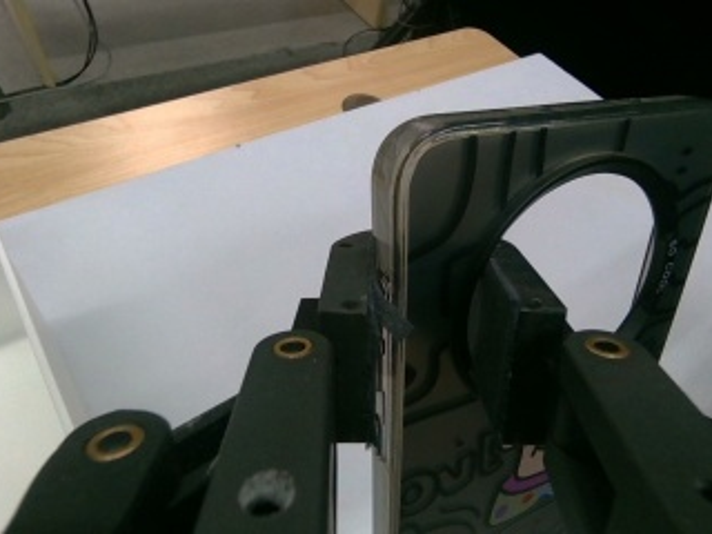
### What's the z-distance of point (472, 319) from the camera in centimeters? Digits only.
8.6

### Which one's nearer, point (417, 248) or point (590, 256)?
point (417, 248)

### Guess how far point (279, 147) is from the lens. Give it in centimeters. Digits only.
41.1

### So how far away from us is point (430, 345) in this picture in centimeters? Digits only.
8.6

